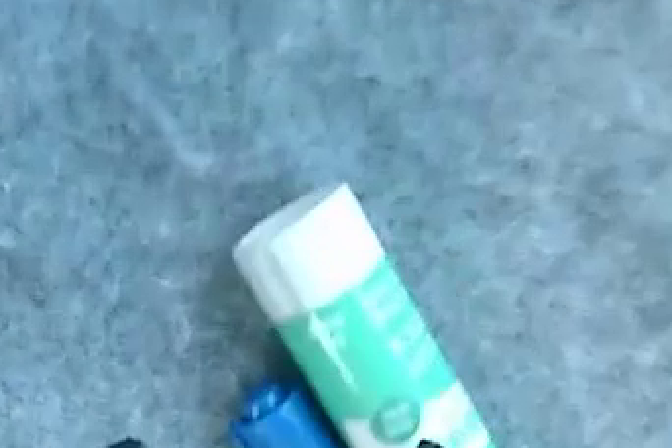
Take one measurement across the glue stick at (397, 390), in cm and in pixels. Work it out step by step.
True size ≈ 1.9 cm
Opposite edges: (337, 426), (447, 362)
Size in pixels = √((447 - 337)² + (426 - 362)²) = 127 px
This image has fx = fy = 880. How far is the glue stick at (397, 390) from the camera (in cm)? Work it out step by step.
Depth = focal length × true size / size in pixels = 880 × 1.9 / 127 = 13.2 cm
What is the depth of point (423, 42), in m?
0.13
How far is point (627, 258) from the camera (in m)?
0.14
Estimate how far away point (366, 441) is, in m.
0.14
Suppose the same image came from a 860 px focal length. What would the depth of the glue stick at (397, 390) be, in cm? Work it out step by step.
Depth = focal length × true size / size in pixels = 860 × 1.9 / 127 = 12.9 cm
